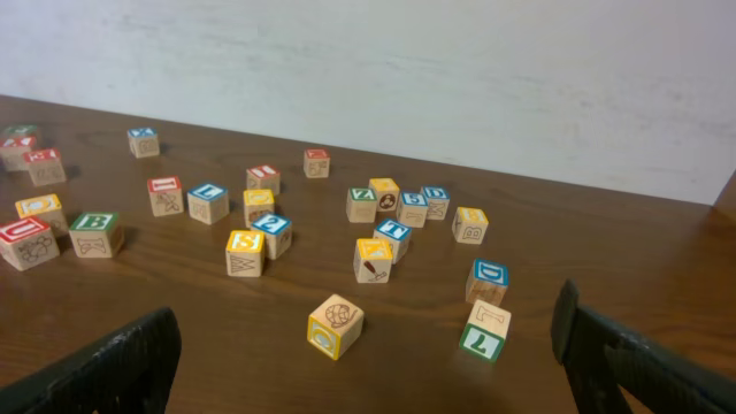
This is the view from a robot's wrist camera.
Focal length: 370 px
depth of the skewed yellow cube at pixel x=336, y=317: 10.7 inches
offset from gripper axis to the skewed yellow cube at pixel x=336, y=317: 0.8 inches to the left, 4.6 inches down
